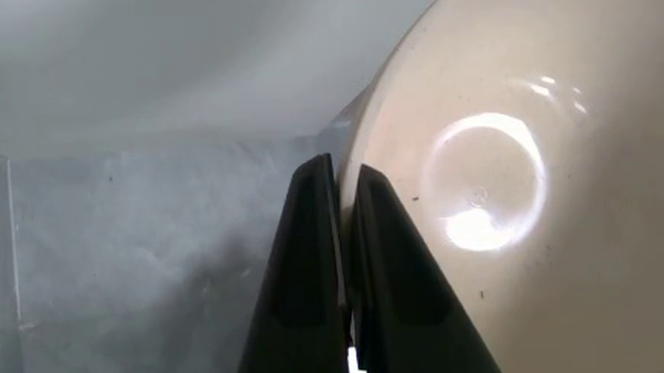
Q1. What distance is point x=439, y=213 from the camera at (inches)?
A1. 7.5 inches

Q2. How far is the large cream bowl at x=609, y=180 from where the picture was taken (inches)?
A2. 7.8 inches

Q3. What depth does the camera see point x=486, y=191 at (inches)?
A3. 7.8 inches

Q4. Estimate the distance from the camera to point x=90, y=210. [inches]
A4. 28.2 inches

Q5. How far off is point x=520, y=12 from whoever took this picture (inches)?
A5. 6.4 inches

Q6. Measure how far point x=186, y=235 and the large cream bowl at x=609, y=180 are from each other. [inches]
A6. 25.7 inches

